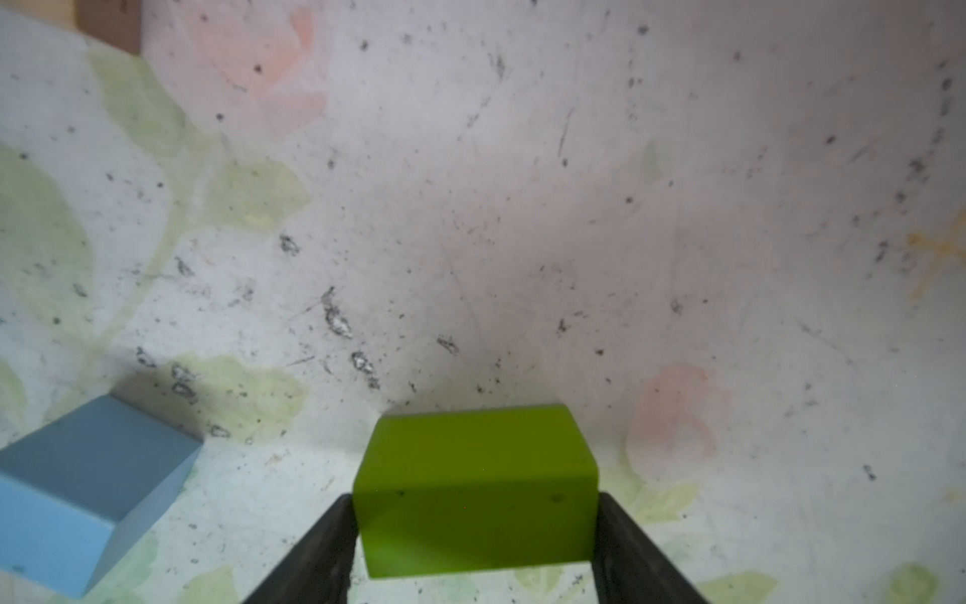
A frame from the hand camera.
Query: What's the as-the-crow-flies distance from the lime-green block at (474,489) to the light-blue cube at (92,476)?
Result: 3.8in.
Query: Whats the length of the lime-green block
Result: 2.3in.
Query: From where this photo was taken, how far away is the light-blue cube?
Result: 3.4in.
